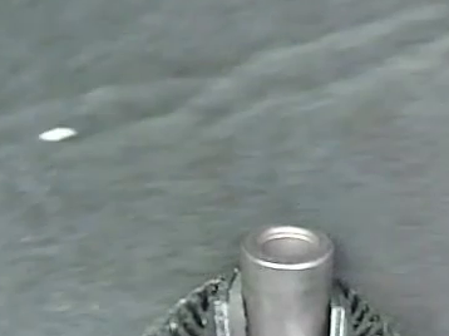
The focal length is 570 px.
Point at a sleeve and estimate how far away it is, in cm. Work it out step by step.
Location: (286, 314)
Edges: (247, 317), (326, 317)
Span in pixels = 326 - 247 = 79 px
Actual span ≈ 1.6 cm
Distance from the camera = focal length · actual span / span in pixels = 570 · 1.6 / 79 = 11.5 cm
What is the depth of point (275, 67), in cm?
10.7
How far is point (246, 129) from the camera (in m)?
0.113
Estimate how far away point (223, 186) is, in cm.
11.9
